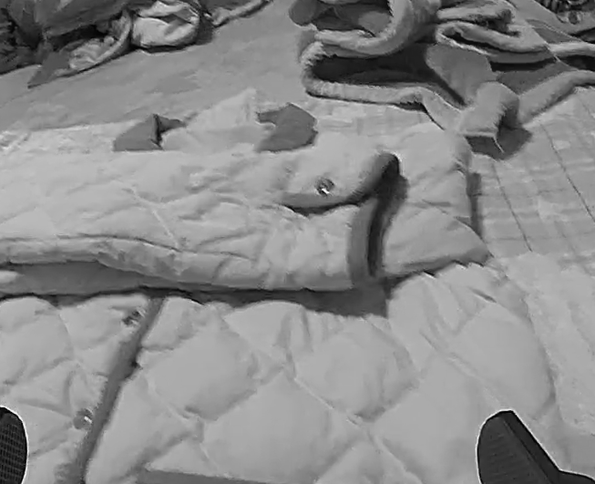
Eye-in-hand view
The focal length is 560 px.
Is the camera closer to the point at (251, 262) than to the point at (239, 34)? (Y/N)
Y.
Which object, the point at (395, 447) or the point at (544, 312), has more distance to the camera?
The point at (544, 312).
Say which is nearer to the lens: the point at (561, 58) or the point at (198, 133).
The point at (198, 133).
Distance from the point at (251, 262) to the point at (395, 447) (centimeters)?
17.2 cm.
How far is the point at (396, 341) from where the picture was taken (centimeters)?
34.4 cm.
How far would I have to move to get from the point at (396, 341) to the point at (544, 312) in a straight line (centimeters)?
13.0 cm.
